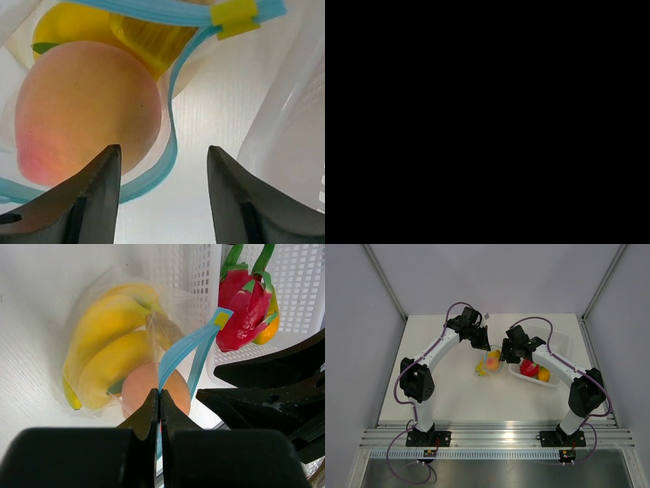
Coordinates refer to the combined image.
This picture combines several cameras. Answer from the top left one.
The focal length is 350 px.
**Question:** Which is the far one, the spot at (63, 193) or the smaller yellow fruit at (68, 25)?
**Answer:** smaller yellow fruit at (68, 25)

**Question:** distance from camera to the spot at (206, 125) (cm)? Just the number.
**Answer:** 28.9

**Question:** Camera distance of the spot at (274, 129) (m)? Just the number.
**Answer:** 0.163

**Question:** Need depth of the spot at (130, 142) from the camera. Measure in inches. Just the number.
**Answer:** 6.4

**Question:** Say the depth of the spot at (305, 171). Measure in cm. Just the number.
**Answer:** 20.4

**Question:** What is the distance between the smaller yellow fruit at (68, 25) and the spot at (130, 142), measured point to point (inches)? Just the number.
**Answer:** 2.9

